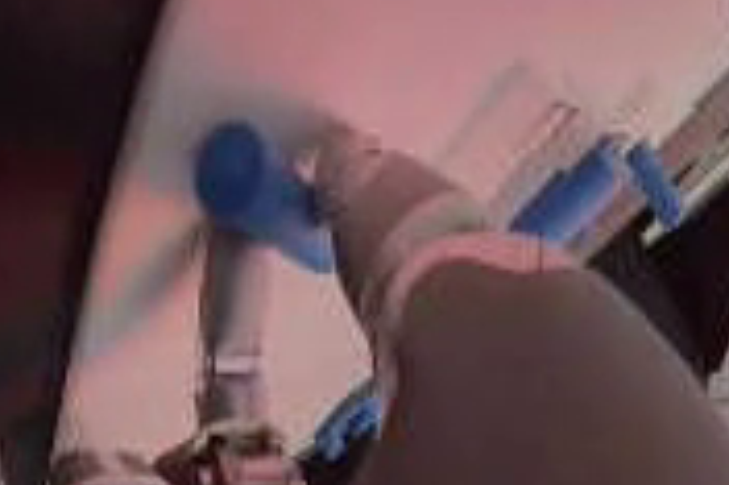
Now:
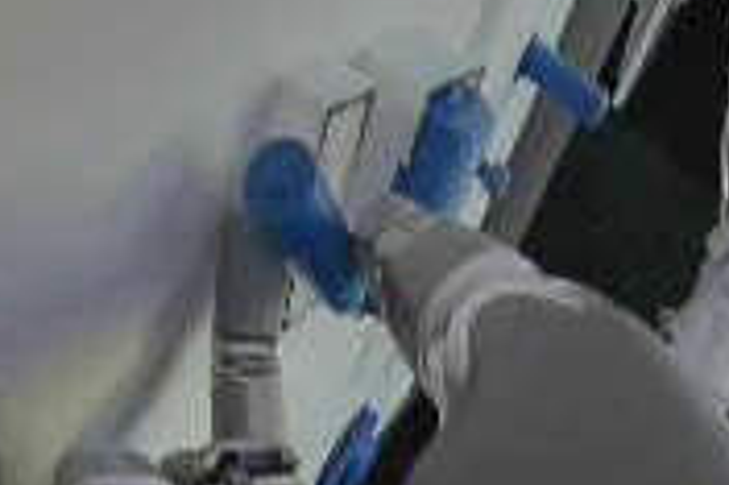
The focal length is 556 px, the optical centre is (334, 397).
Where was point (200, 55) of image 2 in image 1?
[517, 2]
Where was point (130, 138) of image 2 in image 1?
[464, 22]
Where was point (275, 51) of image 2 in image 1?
[541, 31]
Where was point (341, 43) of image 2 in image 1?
[566, 54]
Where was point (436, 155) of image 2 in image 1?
[593, 172]
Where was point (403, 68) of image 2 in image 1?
[595, 97]
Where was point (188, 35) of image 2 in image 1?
out of view
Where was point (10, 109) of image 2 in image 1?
out of view
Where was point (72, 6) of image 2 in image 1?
out of view
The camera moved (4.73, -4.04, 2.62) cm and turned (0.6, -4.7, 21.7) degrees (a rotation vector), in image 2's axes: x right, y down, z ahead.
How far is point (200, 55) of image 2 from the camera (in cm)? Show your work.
Same point in image 1: (517, 2)
Lens distortion: too large to triangulate
Depth by eye ≈ 9.3 cm
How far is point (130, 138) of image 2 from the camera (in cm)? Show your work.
Same point in image 1: (464, 22)
Lens distortion: too large to triangulate
Depth by eye ≈ 8.9 cm
